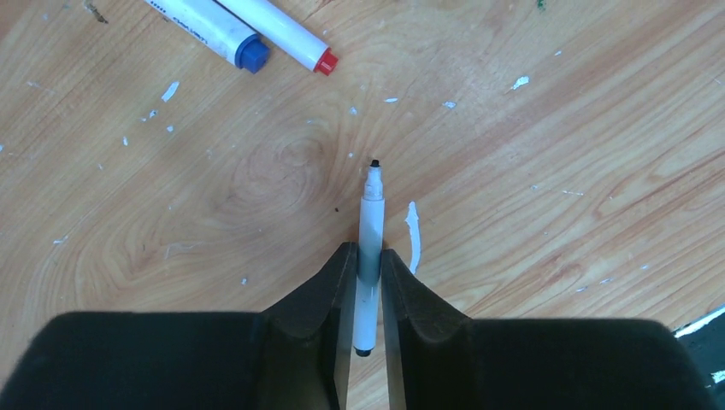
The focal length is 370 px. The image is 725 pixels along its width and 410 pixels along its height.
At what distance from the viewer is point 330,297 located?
9.0cm

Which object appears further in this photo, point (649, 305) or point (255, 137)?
point (649, 305)

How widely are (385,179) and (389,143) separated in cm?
1.4

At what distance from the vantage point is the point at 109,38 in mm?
125

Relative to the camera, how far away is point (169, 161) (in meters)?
0.14

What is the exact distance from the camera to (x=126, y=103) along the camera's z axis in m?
0.13

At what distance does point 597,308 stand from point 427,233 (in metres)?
0.09

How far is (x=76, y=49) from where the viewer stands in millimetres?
126

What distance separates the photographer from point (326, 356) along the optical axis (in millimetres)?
62

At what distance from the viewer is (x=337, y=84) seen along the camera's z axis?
0.13 m

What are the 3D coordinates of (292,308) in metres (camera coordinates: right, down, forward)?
(-0.017, 0.022, 0.082)

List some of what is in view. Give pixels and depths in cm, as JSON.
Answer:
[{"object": "red-ended pen", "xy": [282, 34], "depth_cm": 11.8}, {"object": "blue-ended pen", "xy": [214, 30], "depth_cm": 11.5}, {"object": "thin white pen", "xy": [373, 205], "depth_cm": 13.8}]

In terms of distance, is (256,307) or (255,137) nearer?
(255,137)

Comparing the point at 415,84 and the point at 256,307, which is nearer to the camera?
the point at 415,84

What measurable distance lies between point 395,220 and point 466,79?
59 millimetres

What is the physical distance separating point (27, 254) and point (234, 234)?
87mm

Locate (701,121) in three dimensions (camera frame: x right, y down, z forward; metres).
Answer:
(0.124, -0.033, 0.137)

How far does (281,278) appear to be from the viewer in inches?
6.12
